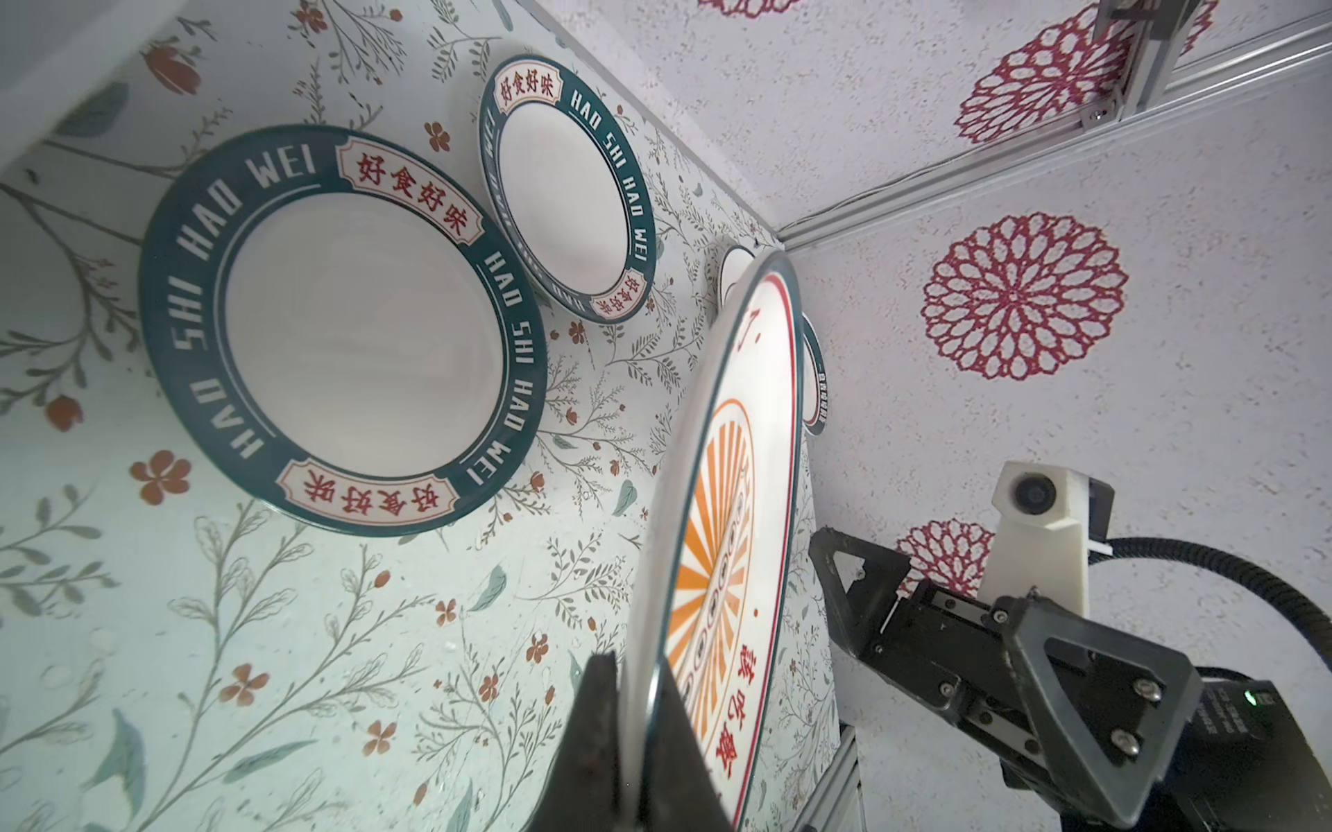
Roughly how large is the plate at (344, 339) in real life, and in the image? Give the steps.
Physical size ≈ 17.5 cm
Edge pixels: (192, 437), (492, 224)
Apparent size = √((492 − 192)² + (437 − 224)²) = 368 px
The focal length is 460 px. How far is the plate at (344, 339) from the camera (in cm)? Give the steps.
Depth = focal length × physical size / apparent size = 460 × 17.5 / 368 = 21.9 cm
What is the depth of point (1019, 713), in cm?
22.1
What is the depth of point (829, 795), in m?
0.602
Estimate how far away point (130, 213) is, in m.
0.171
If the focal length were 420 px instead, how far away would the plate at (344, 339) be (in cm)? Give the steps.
Depth = focal length × physical size / apparent size = 420 × 17.5 / 368 = 20.0 cm
